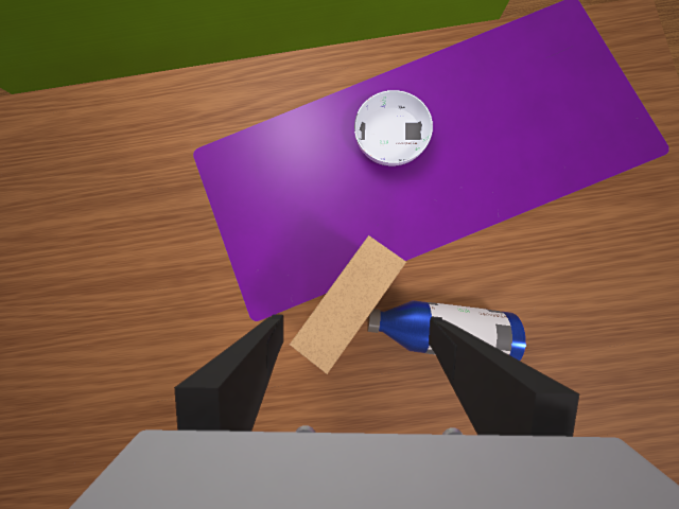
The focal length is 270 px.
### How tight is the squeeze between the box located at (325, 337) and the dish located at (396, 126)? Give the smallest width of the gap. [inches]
around 4.9 inches

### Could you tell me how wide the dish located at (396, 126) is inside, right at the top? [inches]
around 4.3 inches

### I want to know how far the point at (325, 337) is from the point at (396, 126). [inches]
around 12.9 inches

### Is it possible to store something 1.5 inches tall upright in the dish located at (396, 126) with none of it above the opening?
no

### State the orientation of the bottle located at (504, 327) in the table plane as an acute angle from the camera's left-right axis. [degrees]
around 7 degrees

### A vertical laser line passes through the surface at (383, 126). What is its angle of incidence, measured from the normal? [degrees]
around 0 degrees

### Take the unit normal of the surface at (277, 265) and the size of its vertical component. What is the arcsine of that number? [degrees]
around 90 degrees

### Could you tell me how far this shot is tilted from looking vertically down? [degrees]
around 8 degrees

